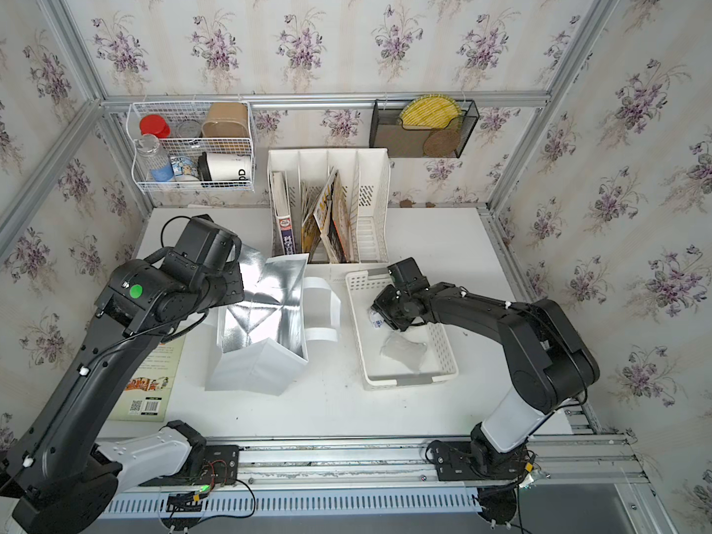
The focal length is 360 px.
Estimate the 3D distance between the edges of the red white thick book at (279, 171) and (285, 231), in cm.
19.1
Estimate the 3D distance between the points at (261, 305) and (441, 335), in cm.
45.0
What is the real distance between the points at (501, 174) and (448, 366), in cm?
68.2
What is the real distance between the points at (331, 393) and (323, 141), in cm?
70.1
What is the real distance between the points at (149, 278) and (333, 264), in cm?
62.8
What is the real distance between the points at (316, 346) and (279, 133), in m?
0.613
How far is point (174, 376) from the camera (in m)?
0.866
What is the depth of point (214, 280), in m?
0.517
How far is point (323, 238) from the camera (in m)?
0.906
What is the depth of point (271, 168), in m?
1.021
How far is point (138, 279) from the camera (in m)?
0.396
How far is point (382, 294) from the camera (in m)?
0.867
